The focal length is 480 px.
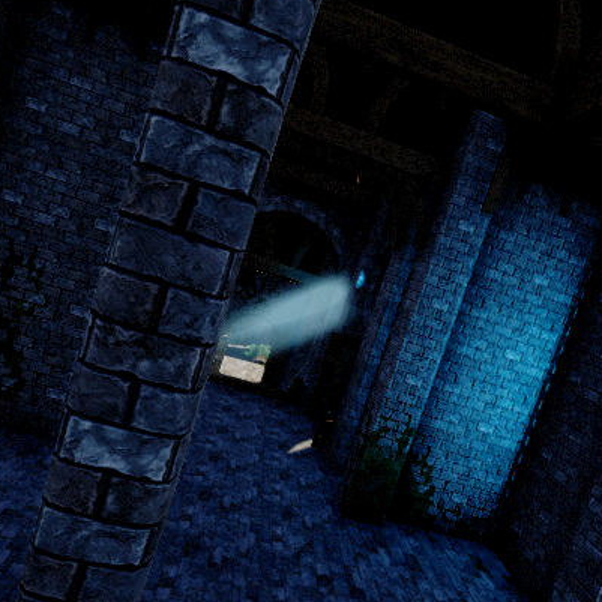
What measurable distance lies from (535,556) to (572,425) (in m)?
2.43

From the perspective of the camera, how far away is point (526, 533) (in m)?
8.65

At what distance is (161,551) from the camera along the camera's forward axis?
6668 millimetres

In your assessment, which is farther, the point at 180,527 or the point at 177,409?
the point at 180,527

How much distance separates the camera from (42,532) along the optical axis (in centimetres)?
201

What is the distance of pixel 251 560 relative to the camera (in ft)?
23.0

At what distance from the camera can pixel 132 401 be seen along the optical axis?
1.97 meters

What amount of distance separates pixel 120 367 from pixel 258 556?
6.34m

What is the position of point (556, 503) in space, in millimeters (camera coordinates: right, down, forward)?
(4520, 3595, 8152)

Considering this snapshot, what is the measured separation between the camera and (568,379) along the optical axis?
885 cm

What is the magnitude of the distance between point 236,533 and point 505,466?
5.51 m

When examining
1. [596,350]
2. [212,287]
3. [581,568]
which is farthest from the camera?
[596,350]

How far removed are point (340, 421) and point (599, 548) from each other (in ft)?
19.5

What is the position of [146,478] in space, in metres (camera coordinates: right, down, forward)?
(-0.64, 0.74, 2.01)

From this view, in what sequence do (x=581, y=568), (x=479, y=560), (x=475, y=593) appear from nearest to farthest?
(x=581, y=568) → (x=475, y=593) → (x=479, y=560)

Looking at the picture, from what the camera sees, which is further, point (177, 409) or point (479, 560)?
point (479, 560)

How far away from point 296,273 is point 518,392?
1037cm

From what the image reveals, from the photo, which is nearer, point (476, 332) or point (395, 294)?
point (476, 332)

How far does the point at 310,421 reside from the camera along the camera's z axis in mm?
13986

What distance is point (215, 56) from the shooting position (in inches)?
72.9

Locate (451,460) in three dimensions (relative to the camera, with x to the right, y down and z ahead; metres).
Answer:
(3.01, 3.19, 9.35)

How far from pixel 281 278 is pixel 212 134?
25.2 metres

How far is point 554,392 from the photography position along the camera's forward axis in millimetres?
9102
